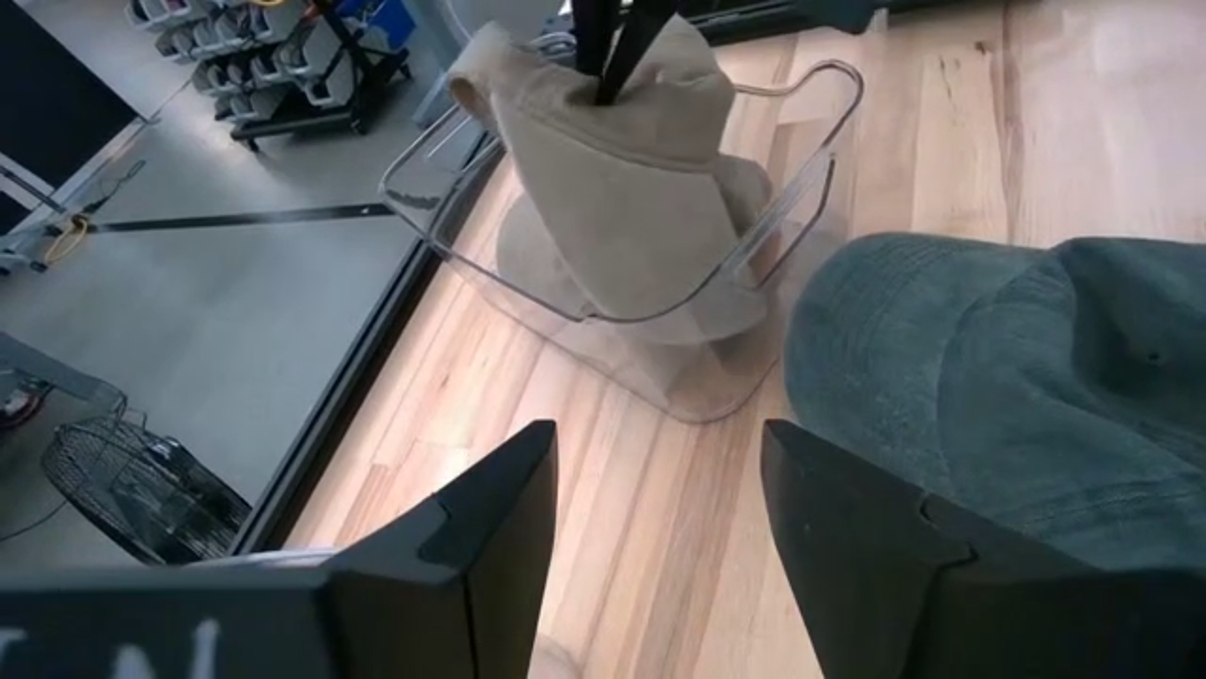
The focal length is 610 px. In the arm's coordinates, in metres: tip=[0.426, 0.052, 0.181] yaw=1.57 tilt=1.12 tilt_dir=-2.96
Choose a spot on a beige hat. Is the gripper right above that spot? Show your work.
Beige hat: pixel (622, 180)
Spot straight below the gripper: below the image
Offset right in the image: about -0.020 m
Offset up in the image: about 0.160 m
Image right, in the arm's axes = (cos(yaw), sin(yaw)) = (cos(1.57), sin(1.57)) = (0.001, 1.000)
Image up, in the arm's axes = (-sin(yaw), cos(yaw)) = (-1.000, 0.001)
Move = offset right * image right + offset up * image up = -0.020 * (0.001, 1.000) + 0.160 * (-1.000, 0.001) = (-0.160, -0.020) m
Target = tip + move = (0.426, 0.052) + (-0.160, -0.020) = (0.266, 0.032) m
Length of the move = sqrt((-0.160)^2 + (-0.020)^2) = 0.161 m
Lined up (within 0.02 m)? 0.161 >= 0.02, so no
